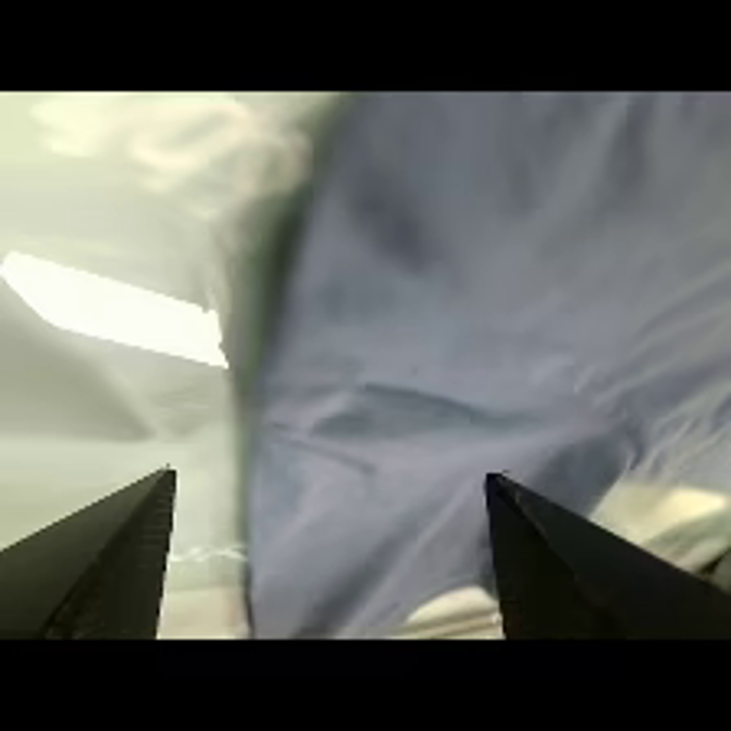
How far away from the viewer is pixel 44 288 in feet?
0.432

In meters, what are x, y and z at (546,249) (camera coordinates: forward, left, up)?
(0.201, -0.053, 0.033)

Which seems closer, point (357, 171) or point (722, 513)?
point (357, 171)

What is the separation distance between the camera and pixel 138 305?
145mm

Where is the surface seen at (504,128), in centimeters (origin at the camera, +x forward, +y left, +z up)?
(16.1, -3.4, 5.1)

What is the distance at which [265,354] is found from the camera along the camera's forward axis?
174 mm

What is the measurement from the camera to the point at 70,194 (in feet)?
0.398

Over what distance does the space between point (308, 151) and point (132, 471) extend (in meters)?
0.086

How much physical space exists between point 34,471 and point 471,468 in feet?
0.534

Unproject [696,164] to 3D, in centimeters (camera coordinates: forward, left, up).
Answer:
(21.0, -9.6, 5.7)

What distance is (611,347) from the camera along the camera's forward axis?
0.266 meters

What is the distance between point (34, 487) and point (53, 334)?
4.5 centimetres

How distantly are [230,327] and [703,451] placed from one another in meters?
0.351

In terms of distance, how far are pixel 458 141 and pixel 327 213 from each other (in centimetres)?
3.0

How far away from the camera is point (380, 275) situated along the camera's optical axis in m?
0.174

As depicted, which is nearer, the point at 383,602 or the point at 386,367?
the point at 386,367

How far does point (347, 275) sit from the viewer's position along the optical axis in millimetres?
169

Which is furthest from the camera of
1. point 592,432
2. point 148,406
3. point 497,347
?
point 592,432

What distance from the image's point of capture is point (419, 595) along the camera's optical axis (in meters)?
0.359

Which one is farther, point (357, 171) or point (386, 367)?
point (386, 367)

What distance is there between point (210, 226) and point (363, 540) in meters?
0.167

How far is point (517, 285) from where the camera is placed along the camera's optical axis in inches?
8.14

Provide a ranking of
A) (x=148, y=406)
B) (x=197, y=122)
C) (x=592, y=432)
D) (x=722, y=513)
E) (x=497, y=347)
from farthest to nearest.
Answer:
(x=722, y=513) > (x=592, y=432) > (x=497, y=347) > (x=148, y=406) > (x=197, y=122)
